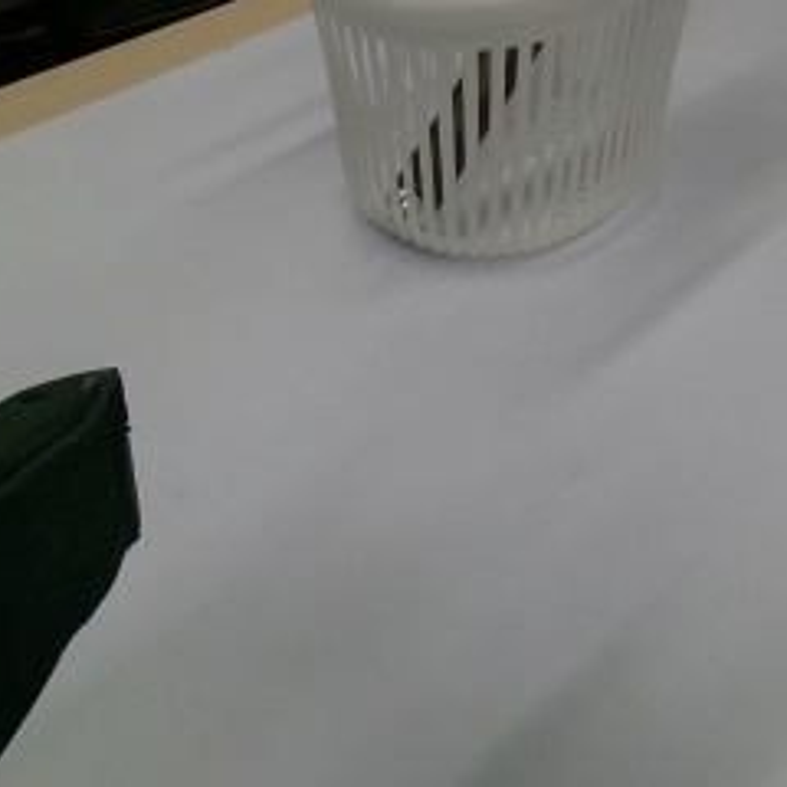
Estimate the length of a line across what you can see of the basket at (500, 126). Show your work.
Actual span ≈ 11.4 cm
Opposite edges: (339, 129), (660, 129)
Span in pixels = 660 - 339 = 321 px
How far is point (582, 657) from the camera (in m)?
0.166
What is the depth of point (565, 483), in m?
0.196
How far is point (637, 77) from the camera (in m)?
0.226
